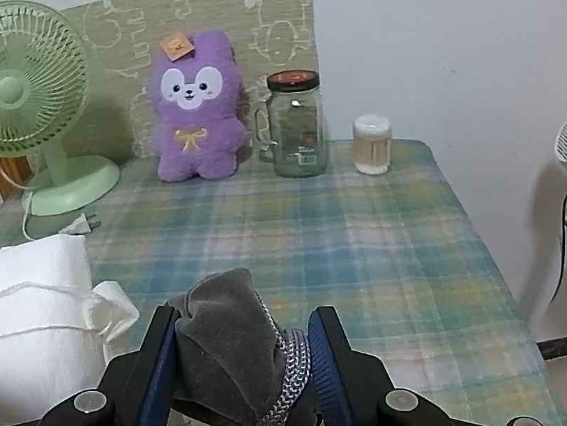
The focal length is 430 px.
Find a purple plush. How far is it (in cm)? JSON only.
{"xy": [195, 91], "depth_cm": 59.5}
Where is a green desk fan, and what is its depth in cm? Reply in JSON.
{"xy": [12, 69], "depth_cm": 46.2}
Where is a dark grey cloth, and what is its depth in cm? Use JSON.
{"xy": [230, 353], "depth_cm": 10.4}
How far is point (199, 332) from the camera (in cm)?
10.7
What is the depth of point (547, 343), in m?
0.96
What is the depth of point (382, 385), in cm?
8.4
